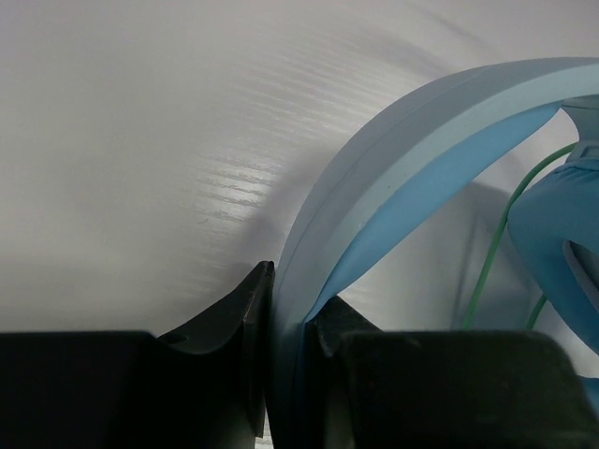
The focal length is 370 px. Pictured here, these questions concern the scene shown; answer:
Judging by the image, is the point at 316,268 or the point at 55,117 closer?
the point at 316,268

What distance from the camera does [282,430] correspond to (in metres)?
0.097

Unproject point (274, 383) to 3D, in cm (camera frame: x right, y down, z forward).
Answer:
(-0.7, 3.9, 9.3)

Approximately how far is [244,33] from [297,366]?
0.141 meters

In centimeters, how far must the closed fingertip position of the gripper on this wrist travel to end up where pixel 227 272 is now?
2.5

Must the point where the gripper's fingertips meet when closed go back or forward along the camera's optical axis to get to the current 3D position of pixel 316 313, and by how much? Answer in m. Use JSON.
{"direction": "back", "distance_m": 0.060}

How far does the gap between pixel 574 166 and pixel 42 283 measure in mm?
195

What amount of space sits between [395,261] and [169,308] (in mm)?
103

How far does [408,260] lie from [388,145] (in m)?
0.102

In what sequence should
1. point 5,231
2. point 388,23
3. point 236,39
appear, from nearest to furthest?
point 5,231 < point 236,39 < point 388,23

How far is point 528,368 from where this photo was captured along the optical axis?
0.031 m

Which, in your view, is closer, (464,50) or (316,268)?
(316,268)

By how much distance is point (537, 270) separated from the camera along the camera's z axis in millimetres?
165

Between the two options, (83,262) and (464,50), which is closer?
(83,262)

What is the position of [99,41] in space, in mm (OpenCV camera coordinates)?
(-79, -73, 141)

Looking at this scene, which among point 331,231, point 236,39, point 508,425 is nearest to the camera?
point 508,425

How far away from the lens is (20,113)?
0.130m

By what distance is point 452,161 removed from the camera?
0.096m

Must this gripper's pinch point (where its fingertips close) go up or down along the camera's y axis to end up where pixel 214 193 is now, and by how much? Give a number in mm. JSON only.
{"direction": "up", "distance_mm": 31}

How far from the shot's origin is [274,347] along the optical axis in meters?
0.093

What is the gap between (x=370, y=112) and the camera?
178 millimetres

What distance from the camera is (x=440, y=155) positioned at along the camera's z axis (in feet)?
0.270

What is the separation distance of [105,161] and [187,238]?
0.042 meters

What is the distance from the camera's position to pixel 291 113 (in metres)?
0.165

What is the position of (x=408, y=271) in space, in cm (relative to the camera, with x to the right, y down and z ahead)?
(5.2, 2.0, 17.8)

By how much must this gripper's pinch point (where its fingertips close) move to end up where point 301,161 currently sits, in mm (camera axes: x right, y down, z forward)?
(6, -47, 15)
